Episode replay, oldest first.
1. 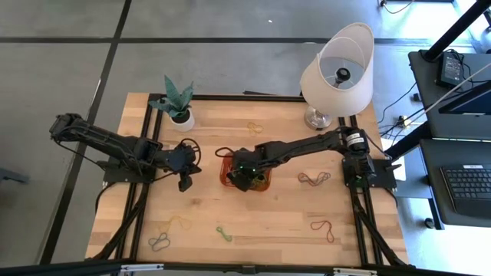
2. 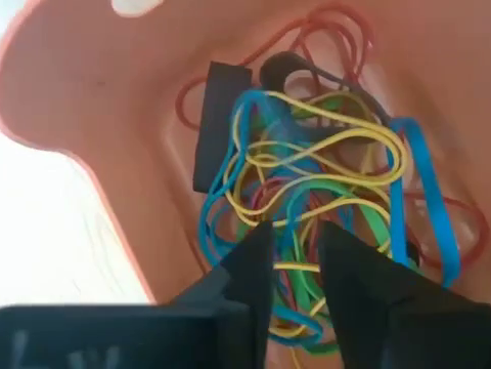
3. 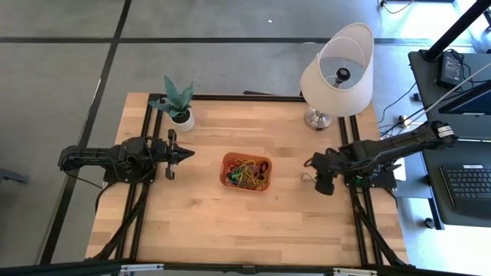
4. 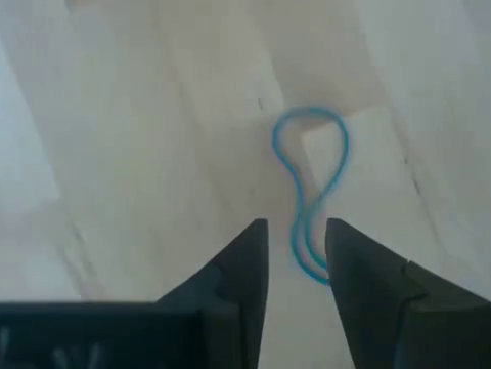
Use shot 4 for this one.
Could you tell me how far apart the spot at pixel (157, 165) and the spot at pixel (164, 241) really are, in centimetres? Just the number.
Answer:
4.3
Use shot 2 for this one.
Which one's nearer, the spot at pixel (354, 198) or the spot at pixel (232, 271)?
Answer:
spot at pixel (232, 271)
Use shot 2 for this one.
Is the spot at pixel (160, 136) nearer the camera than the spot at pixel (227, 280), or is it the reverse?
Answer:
spot at pixel (227, 280)
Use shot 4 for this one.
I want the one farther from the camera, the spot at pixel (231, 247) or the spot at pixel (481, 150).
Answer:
spot at pixel (481, 150)
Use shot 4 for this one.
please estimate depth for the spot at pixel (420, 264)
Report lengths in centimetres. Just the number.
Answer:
16.2
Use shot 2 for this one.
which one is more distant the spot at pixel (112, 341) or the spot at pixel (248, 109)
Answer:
spot at pixel (248, 109)
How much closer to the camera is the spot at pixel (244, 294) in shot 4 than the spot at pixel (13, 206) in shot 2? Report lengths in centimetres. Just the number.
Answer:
13.3
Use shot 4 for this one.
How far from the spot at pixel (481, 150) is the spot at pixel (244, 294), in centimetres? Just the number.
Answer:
14.4
